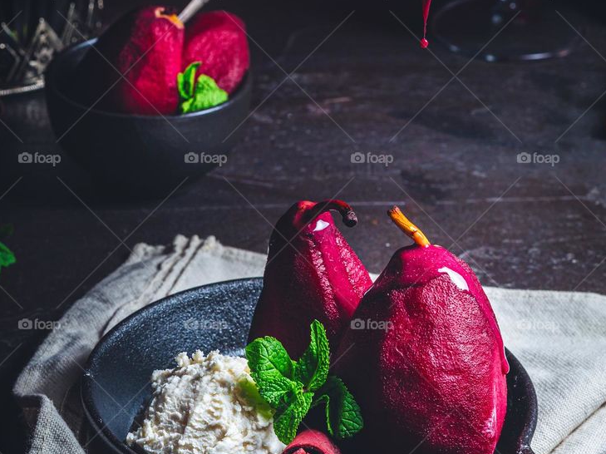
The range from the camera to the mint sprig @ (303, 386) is 57.1 cm.
